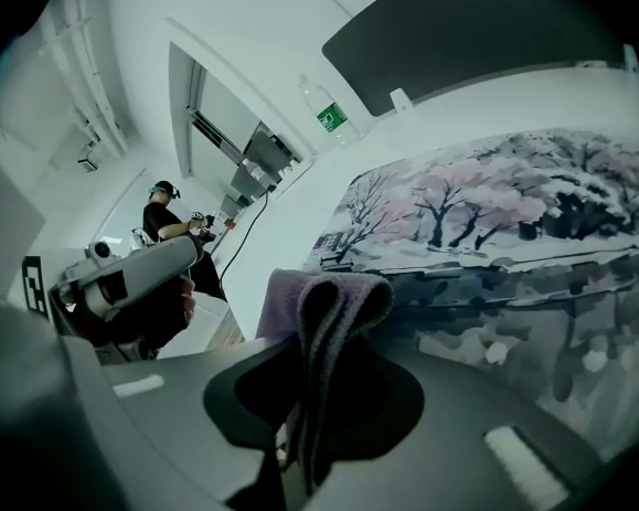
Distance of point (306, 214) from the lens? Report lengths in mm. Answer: 305
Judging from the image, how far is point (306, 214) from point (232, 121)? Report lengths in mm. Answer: 1232
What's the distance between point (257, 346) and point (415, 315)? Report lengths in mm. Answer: 93
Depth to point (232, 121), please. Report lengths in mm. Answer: 919
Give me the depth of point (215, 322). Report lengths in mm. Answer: 2398
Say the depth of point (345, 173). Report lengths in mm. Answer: 297
